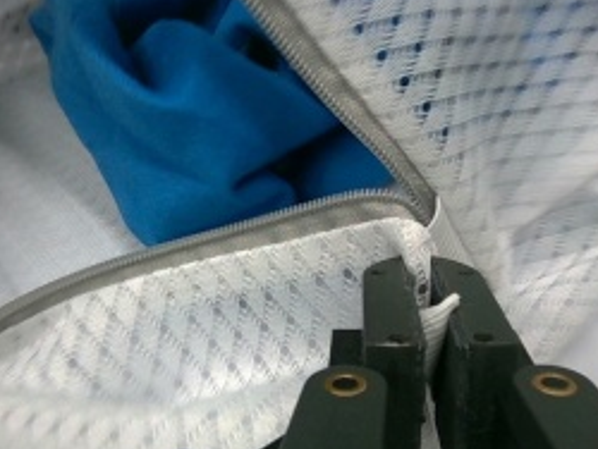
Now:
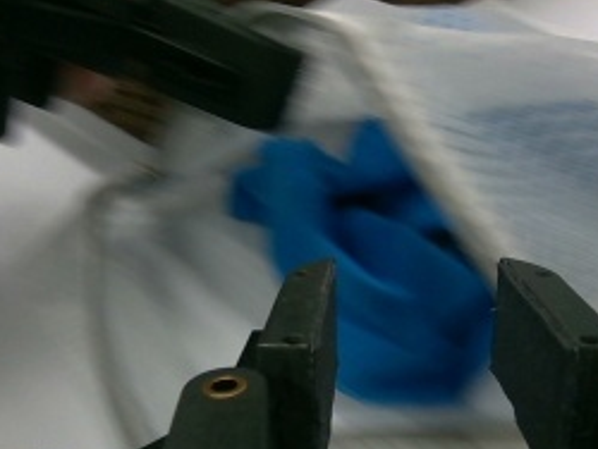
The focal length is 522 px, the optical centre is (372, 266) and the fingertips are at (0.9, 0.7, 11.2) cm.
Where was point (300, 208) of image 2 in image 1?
[81, 29]
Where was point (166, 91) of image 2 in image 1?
out of view
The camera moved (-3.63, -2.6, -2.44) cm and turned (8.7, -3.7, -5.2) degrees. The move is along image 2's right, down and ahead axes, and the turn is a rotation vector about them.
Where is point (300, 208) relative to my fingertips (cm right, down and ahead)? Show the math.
In image 1: (81, 29)
Lens distortion: small
With the camera's turn undone = (81, 29) rotated by (-8.7, 3.7, 5.2) degrees = (155, 103)
Shift in x = 155 − 300 = -145 px
Pixels from centre = 155 − 372 = -217 px
Depth = (focal length × move right − pixels from centre × move ahead) ÷ shift = (522 × (-3.63) − (-217) × (-2.44)) ÷ (-145) = (-1894.86 − 529.48) ÷ (-145) = -2424.34 ÷ (-145) = 16.7 cm
Right of the camera = (x − centre x) × depth ÷ focal length = (300 − 372) × 16.7 ÷ 522 = -2.3 cm
Down from the camera = (y − centre y) × depth ÷ focal length = (208 − 266) × 16.7 ÷ 522 = -1.9 cm
From the fingertips = (right, down, depth) − fingertips = (-2.3, -1.9, 16.7) − (0.9, 0.7, 11.2) = (-3.2, -2.6, 5.5) cm
Is that point where the fingertips would close? no
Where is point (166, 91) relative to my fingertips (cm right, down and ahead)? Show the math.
In image 1: out of view, so can't triangulate
Estimated depth ≈ 13.7 cm
Right of the camera = (x − centre x) × depth ÷ focal length = (166 − 372) × 13.7 ÷ 522 = -5.4 cm
Down from the camera = (y − centre y) × depth ÷ focal length = (91 − 266) × 13.7 ÷ 522 = -4.6 cm
From the fingertips = (right, down, depth) − fingertips = (-5.4, -4.6, 13.7) − (0.9, 0.7, 11.2) = (-6.3, -5.3, 2.5) cm
Is that point where the fingertips would close? no
